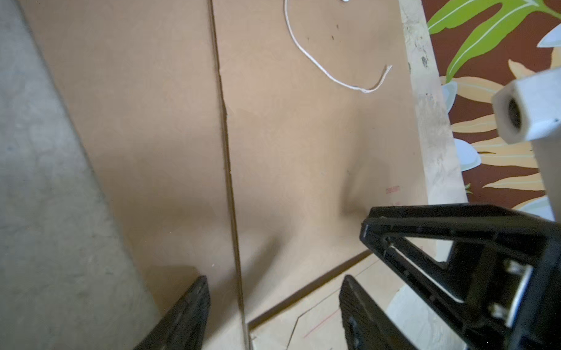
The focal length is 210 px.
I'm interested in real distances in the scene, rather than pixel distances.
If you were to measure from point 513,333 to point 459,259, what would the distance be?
0.033 meters

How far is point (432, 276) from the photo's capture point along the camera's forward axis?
0.392 feet

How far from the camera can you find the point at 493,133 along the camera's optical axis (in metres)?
0.357

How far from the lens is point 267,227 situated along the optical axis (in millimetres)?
116

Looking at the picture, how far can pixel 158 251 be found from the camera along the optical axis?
0.086 meters

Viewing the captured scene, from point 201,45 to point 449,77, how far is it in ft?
1.486

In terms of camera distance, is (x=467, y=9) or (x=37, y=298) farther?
(x=467, y=9)

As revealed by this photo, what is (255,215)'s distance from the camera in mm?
113

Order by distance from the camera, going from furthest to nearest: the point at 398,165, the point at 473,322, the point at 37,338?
the point at 398,165 → the point at 473,322 → the point at 37,338

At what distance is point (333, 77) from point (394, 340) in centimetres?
14.6

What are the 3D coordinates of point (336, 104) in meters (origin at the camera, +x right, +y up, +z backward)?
(0.042, 0.050, -0.154)

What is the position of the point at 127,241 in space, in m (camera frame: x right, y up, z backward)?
(-0.060, -0.024, -0.080)

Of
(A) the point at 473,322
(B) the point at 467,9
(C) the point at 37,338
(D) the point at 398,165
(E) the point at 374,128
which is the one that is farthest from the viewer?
(B) the point at 467,9

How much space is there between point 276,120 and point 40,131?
95 millimetres

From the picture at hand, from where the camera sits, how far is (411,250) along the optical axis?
132 mm

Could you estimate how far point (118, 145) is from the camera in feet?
0.261

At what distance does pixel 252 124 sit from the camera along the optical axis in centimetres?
11.1

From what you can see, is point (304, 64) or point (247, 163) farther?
point (304, 64)

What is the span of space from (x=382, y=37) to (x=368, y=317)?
22.8 cm

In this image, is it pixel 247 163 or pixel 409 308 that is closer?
pixel 247 163

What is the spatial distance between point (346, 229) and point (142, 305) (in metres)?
0.127

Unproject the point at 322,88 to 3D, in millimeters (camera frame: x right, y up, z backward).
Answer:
(30, 58, -146)

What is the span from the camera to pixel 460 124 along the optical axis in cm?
38.6
